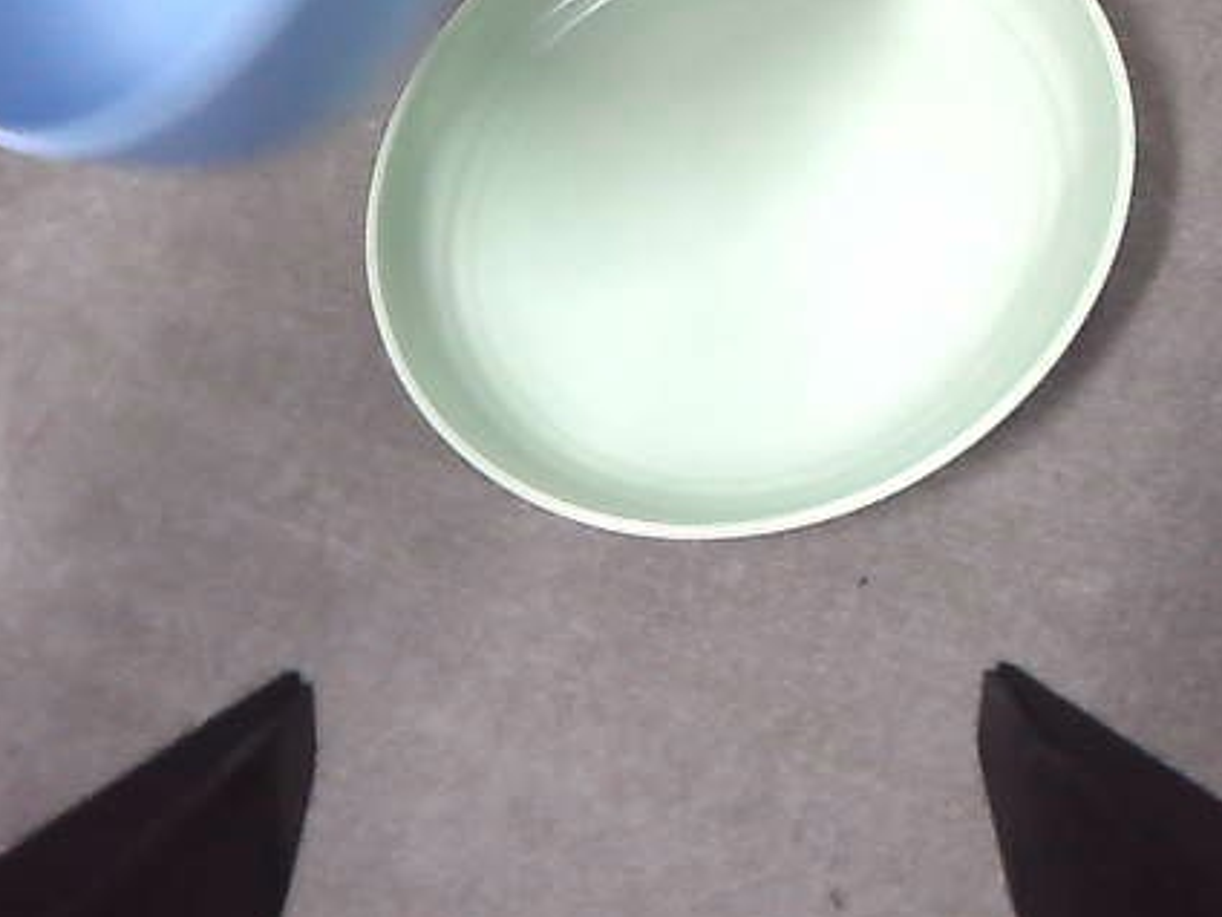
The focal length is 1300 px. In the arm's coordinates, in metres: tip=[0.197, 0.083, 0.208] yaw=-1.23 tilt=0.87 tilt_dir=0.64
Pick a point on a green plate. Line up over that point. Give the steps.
Green plate: at (753, 188)
Going straight down, the gripper lands at: (922, 894)
Error right in the picture: about -0.028 m
Error up in the picture: about 0.179 m
Picture right, in the arm's axes = (cos(yaw), sin(yaw)) = (cos(-1.23), sin(-1.23)) = (0.334, -0.942)
Picture up, in the arm's axes = (-sin(yaw), cos(yaw)) = (0.942, 0.334)
Move = error right * picture right + error up * picture up = -0.028 * (0.334, -0.942) + 0.179 * (0.942, 0.334) = (0.159, 0.086) m
Target = tip + move = (0.197, 0.083) + (0.159, 0.086) = (0.356, 0.169) m
Distance to move = sqrt(0.159^2 + 0.086^2) = 0.181 m
Already lined up (within 0.02 m)? 0.181 >= 0.02, so no
